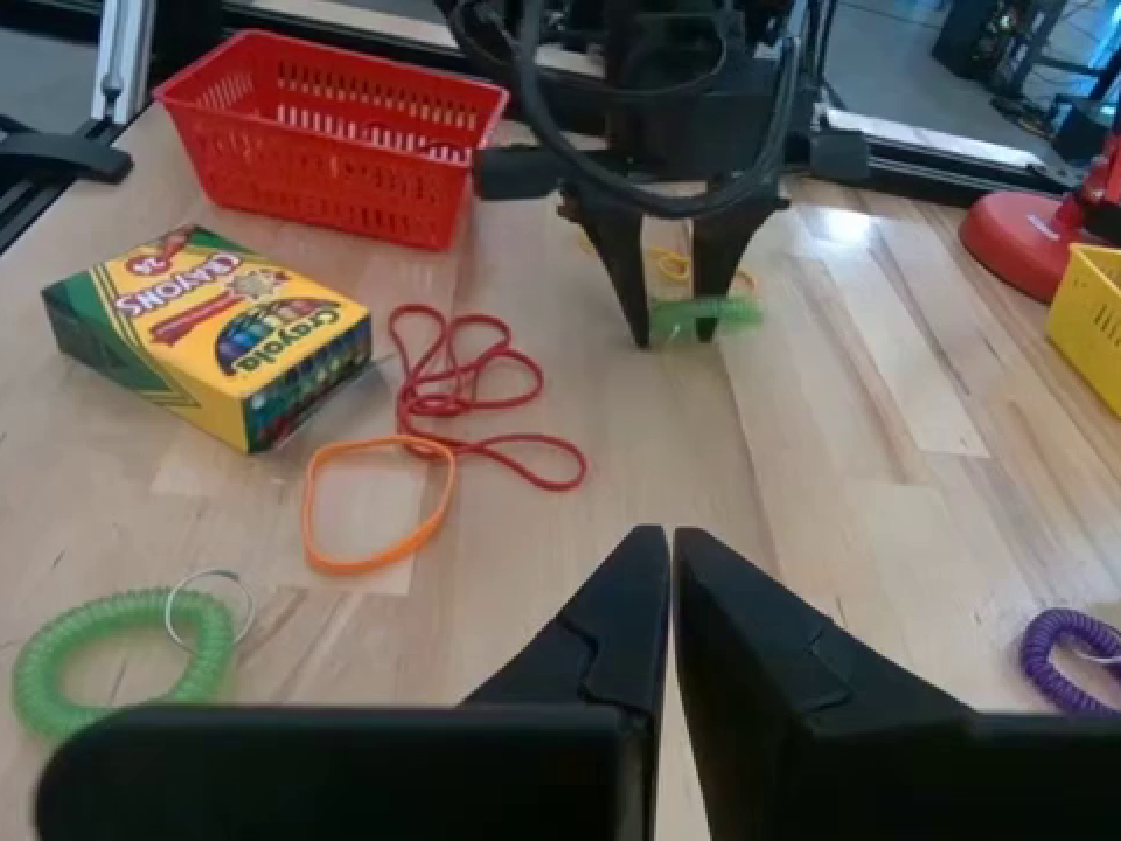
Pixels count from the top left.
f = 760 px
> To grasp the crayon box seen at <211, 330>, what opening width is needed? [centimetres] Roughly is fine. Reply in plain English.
10 centimeters, roughly.
